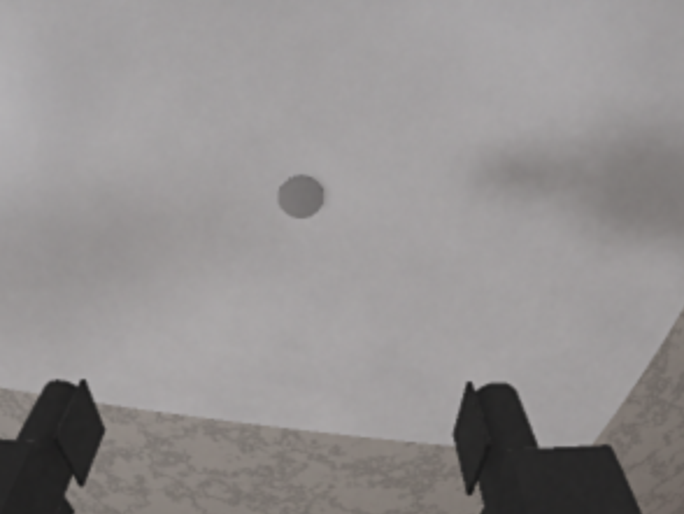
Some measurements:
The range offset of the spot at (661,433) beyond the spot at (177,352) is 127.5 cm.
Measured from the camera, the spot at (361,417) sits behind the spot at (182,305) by 4.7 cm.
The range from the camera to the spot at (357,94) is 21.6 cm.
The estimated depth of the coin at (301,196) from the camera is 23.5 cm.
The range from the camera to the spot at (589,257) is 25.9 cm.
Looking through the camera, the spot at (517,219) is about 24.7 cm away.
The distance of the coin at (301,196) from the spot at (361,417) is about 15.6 cm.
